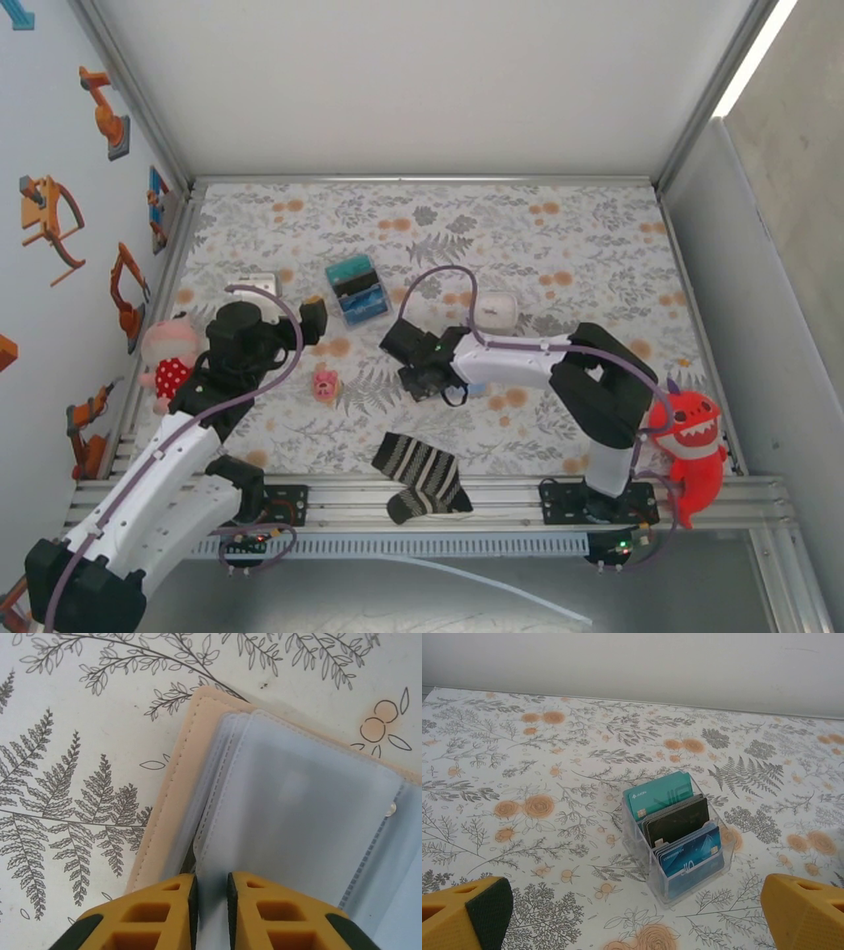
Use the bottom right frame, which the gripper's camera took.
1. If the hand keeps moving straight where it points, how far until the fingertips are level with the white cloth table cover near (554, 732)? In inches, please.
About 15 inches, forward only.
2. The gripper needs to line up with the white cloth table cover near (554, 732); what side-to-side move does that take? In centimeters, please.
About 14 centimeters left.
